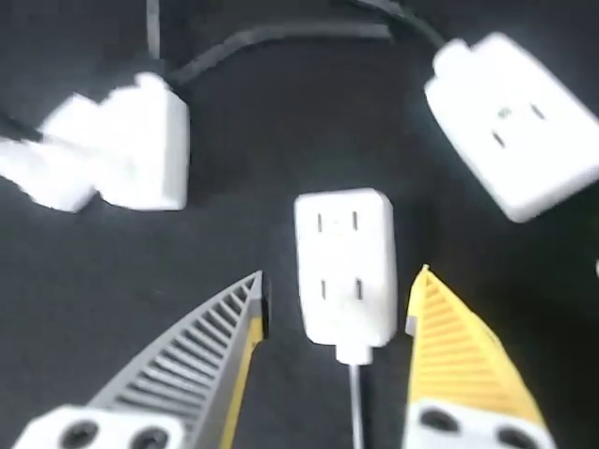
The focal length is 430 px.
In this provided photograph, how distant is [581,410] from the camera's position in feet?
0.422

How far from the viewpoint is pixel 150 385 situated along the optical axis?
0.085 m

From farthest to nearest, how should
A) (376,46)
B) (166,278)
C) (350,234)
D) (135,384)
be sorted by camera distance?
1. (166,278)
2. (376,46)
3. (350,234)
4. (135,384)

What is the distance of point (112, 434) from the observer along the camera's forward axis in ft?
0.231

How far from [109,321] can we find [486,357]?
0.533 ft

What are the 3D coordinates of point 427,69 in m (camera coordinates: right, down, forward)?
(0.046, -0.056, 0.156)

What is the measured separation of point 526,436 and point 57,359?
203 mm

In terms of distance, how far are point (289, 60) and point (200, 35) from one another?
0.157 feet

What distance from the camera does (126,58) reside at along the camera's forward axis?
208 mm

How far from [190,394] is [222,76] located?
143mm

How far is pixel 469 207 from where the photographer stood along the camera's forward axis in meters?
0.146

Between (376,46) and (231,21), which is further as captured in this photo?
(231,21)

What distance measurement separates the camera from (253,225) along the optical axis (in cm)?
17.4

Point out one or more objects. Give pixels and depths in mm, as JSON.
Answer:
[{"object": "outlet socket", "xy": [345, 263], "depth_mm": 134}]

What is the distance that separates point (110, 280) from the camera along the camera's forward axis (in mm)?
196

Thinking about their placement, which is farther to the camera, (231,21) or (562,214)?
(231,21)

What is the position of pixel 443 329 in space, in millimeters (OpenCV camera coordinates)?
(35, 25, 105)

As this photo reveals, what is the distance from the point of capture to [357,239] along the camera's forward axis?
13.4 cm
